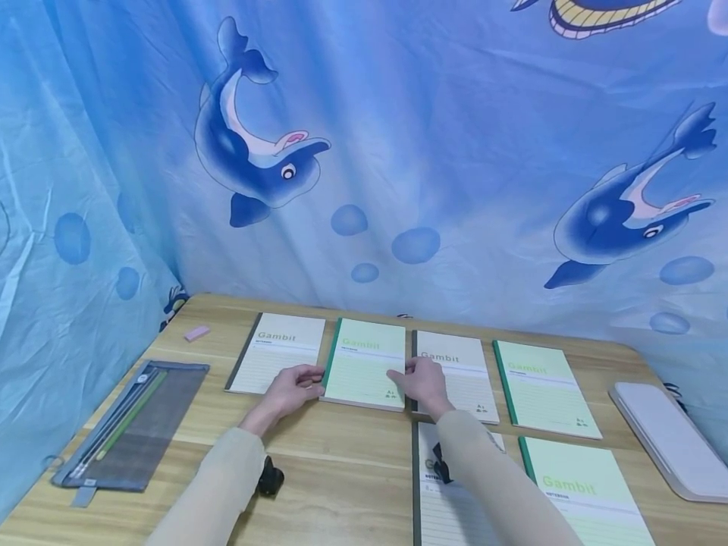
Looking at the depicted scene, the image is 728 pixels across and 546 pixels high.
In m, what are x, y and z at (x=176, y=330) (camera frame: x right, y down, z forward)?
(-0.379, 0.128, 0.704)

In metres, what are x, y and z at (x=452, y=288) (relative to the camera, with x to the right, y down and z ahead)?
(0.179, 0.035, 0.721)

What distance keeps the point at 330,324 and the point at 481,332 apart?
33.3cm

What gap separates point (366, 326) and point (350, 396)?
19.0 centimetres

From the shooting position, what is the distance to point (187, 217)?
666mm

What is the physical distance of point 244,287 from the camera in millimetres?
795

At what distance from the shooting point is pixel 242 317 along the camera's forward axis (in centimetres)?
75.7

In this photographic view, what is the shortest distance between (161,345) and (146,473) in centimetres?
25.5

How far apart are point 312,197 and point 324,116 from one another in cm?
14.9

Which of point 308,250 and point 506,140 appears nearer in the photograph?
point 506,140

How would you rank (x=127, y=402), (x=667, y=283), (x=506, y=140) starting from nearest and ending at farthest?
(x=506, y=140) < (x=127, y=402) < (x=667, y=283)

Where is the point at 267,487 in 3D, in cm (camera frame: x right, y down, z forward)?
(-12.6, 30.9, 45.4)

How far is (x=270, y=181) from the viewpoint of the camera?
58.9 centimetres

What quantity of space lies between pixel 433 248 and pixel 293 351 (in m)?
0.349

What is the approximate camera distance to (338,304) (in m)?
0.805

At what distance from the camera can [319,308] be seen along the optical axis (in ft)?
2.661

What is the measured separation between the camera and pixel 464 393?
2.083 ft

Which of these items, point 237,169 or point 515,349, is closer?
point 237,169

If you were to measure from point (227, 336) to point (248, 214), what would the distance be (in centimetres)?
27.2

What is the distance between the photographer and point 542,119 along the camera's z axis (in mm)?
461

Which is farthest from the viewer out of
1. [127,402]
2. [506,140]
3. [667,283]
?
[667,283]

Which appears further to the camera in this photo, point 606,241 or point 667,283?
point 667,283

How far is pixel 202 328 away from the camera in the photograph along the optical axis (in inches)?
27.78
